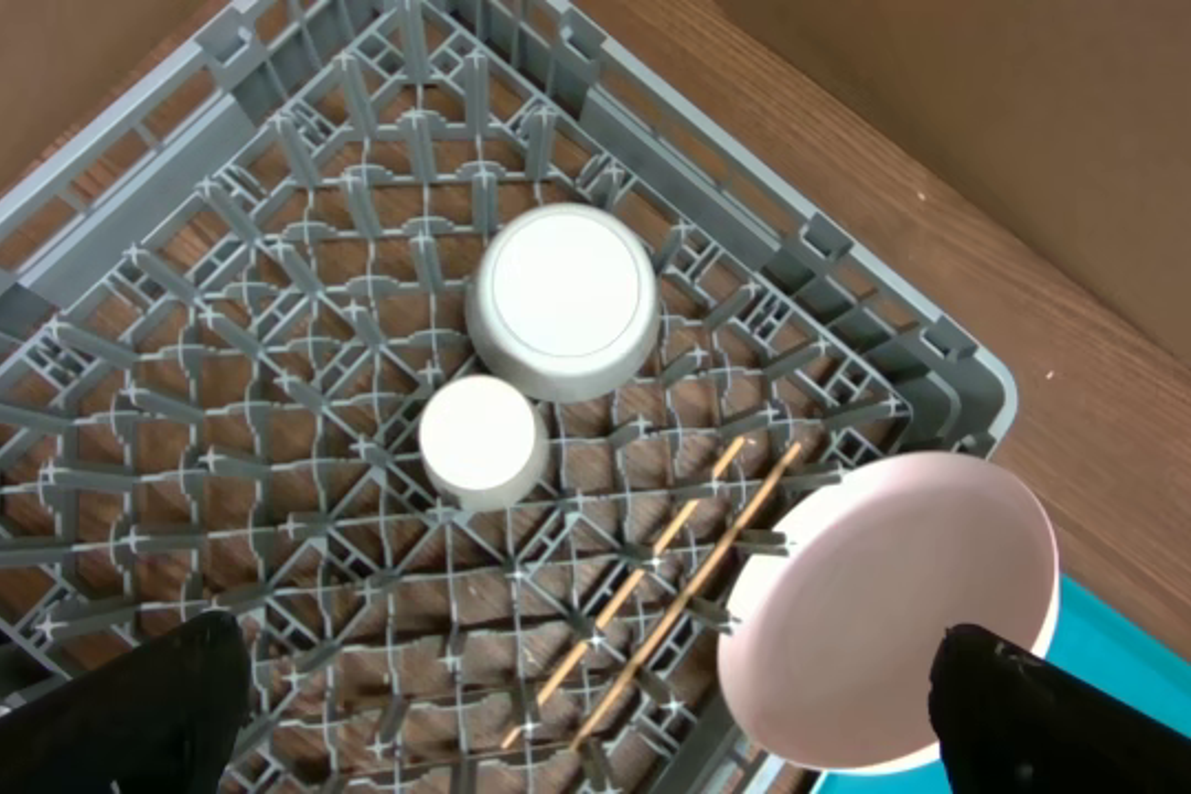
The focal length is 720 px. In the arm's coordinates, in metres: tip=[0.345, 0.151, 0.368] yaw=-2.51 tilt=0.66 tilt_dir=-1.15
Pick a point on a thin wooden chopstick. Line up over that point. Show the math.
Thin wooden chopstick: at (735, 448)
Going straight down, the gripper lands at: (494, 559)
Error right in the picture ≈ 0.154 m
Error up in the picture ≈ 0.072 m
Picture right, in the arm's axes = (cos(yaw), sin(yaw)) = (cos(-2.51), sin(-2.51)) = (-0.807, -0.590)
Picture up, in the arm's axes = (-sin(yaw), cos(yaw)) = (0.590, -0.807)
Move = error right · picture right + error up · picture up = 0.154 · (-0.807, -0.590) + 0.072 · (0.590, -0.807) = (-0.082, -0.149) m
Goal = tip + move = (0.345, 0.151) + (-0.082, -0.149) = (0.263, 0.002) m
Length of the move = √((-0.082)² + (-0.149)²) = 0.170 m
Lined up already (within 0.02 m)? 0.170 ≥ 0.02, so no
